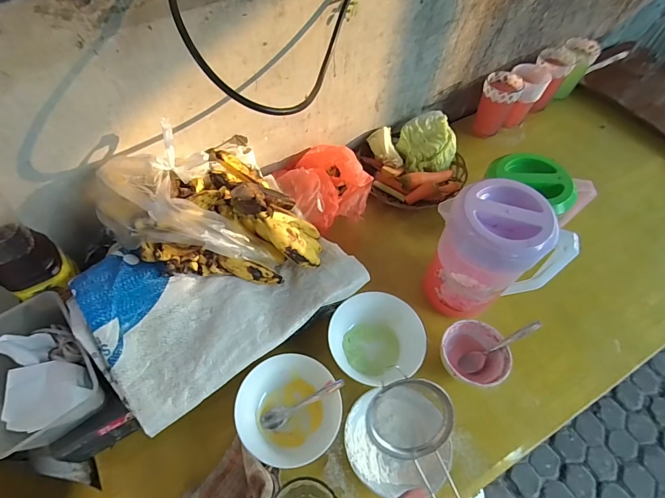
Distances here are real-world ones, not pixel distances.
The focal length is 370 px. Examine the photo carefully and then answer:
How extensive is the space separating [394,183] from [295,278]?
33.2cm

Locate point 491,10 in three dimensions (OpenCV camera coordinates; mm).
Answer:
(296, -449, 722)

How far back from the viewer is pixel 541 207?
19.14 inches

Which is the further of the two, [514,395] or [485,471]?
[514,395]

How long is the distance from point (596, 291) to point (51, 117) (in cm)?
87.2

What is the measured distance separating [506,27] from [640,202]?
0.454 meters

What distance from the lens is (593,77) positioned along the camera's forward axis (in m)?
1.152

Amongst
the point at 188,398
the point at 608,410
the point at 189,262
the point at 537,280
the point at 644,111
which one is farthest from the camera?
the point at 608,410

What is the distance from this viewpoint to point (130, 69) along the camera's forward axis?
44.4 cm

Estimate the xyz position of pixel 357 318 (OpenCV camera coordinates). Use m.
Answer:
(0.039, 0.114, 0.620)

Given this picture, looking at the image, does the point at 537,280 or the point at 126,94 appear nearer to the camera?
the point at 126,94

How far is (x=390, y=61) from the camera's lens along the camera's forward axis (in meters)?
0.679

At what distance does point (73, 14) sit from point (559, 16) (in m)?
0.947

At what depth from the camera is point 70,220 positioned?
1.814ft

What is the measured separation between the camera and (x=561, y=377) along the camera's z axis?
0.609m

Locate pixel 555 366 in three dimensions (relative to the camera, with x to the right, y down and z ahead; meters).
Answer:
(0.355, 0.188, 0.620)

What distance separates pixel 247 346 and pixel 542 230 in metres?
0.395

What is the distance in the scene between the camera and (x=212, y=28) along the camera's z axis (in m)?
0.464

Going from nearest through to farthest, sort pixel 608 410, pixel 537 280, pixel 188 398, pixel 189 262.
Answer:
pixel 188 398 < pixel 189 262 < pixel 537 280 < pixel 608 410

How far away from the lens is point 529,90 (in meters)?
0.815

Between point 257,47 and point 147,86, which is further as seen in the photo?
point 257,47

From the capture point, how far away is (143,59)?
1.462 ft

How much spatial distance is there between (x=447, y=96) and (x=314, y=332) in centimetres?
60.9
